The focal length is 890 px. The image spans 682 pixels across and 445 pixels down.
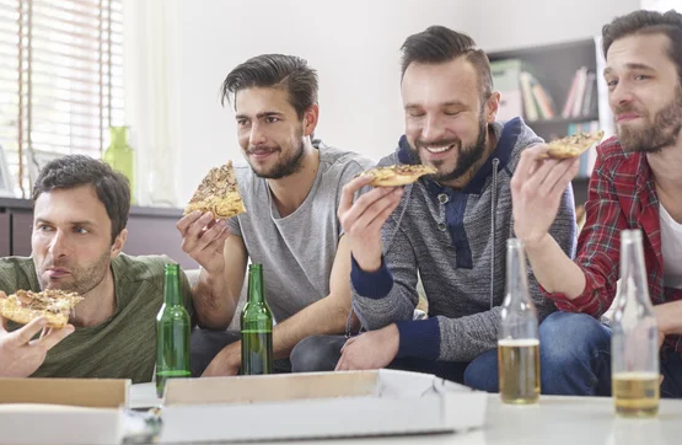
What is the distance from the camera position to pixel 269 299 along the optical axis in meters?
2.80

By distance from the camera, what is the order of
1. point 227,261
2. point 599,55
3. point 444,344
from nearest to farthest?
point 444,344 < point 227,261 < point 599,55

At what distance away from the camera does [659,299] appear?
2144mm

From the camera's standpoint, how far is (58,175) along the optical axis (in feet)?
7.56

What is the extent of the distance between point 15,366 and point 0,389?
2.05 feet

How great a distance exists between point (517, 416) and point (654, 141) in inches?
40.5

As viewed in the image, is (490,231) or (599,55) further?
(599,55)

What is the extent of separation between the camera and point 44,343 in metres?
1.79

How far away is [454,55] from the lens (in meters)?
2.35

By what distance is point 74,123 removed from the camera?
4.18 metres

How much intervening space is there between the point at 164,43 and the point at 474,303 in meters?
2.57

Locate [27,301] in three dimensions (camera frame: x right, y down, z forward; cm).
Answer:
(-69, 17, 195)

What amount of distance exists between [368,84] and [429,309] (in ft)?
11.0

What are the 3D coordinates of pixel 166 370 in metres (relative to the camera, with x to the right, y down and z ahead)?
(-0.37, 0.32, 1.90)

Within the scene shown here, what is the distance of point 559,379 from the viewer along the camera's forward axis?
6.38 feet

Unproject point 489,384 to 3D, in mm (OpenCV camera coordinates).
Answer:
(346, 376, 2068)

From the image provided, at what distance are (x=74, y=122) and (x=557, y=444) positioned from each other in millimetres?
3578

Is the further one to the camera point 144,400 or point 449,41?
point 449,41

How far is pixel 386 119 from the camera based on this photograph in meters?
5.71

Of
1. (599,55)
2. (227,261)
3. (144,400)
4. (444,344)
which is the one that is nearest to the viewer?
(144,400)

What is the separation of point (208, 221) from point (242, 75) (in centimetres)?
67

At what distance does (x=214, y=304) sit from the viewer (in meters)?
2.53

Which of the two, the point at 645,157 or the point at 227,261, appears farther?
the point at 227,261
